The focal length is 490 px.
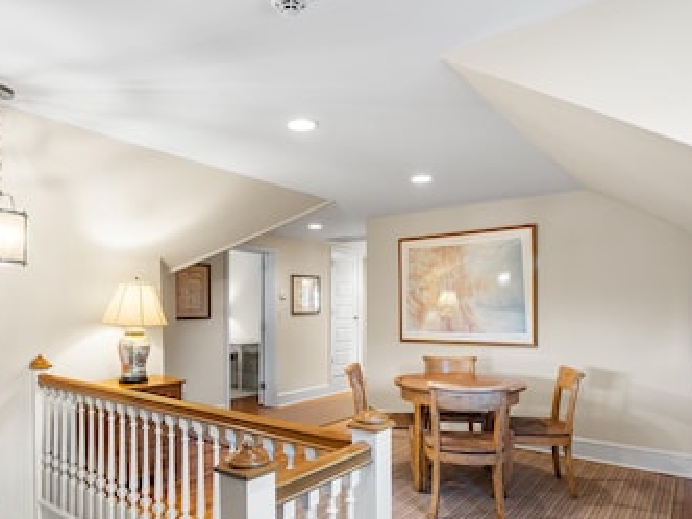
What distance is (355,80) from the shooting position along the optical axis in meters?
2.14

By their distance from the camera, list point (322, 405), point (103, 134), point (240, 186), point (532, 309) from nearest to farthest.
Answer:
1. point (103, 134)
2. point (240, 186)
3. point (532, 309)
4. point (322, 405)

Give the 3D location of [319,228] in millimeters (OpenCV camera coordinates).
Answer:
(-346, -336, 6036)

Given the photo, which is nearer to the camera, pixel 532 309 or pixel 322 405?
pixel 532 309

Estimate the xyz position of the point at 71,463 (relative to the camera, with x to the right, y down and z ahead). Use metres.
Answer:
(-1.69, 1.27, 2.78)

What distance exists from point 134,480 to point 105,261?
70.1 inches

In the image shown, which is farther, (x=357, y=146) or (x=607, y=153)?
(x=357, y=146)

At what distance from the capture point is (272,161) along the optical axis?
3.30 meters

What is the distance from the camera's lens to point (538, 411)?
4295 millimetres

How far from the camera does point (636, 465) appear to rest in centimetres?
389

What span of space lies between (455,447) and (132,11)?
9.05 feet

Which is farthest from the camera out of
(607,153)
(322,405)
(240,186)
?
(322,405)

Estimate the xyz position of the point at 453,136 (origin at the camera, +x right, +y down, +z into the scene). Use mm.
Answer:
(598, -675, 2910)

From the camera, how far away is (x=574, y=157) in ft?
8.92

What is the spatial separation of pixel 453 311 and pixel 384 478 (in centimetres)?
338

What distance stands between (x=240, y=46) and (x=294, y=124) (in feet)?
2.62

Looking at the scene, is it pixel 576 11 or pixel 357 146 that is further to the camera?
pixel 357 146

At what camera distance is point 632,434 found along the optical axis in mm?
3931

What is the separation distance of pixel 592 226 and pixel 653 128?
2.95 metres

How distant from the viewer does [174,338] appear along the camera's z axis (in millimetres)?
5045

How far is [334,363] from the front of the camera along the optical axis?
6995mm

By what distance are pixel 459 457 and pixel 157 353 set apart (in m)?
2.50

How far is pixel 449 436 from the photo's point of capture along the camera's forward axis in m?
3.07
